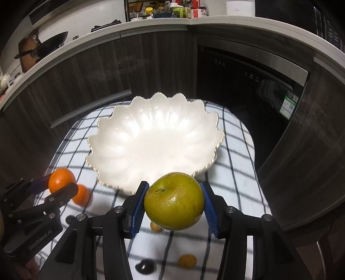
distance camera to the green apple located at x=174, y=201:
0.080 metres
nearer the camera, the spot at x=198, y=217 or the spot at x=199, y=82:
the spot at x=198, y=217
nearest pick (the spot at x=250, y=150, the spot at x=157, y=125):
the spot at x=250, y=150
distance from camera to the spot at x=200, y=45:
0.552 metres
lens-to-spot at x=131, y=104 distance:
0.344 metres
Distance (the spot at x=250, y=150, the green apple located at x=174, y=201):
0.279 metres
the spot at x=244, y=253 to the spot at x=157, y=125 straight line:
0.342 metres
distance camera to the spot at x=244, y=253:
0.039 metres
